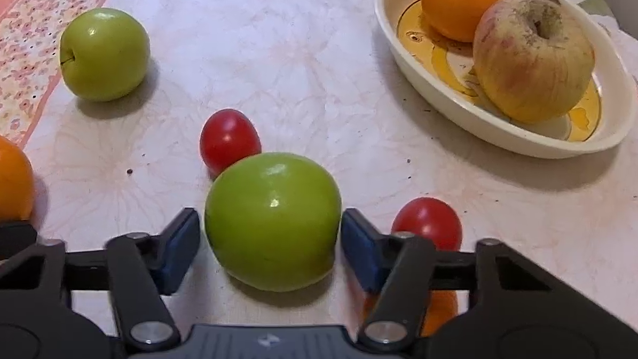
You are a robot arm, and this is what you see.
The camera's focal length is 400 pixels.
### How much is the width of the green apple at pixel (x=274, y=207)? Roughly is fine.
43 mm.

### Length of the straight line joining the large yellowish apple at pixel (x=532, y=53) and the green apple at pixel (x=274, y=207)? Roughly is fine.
147 mm.

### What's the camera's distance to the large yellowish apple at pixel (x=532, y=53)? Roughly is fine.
162 mm.

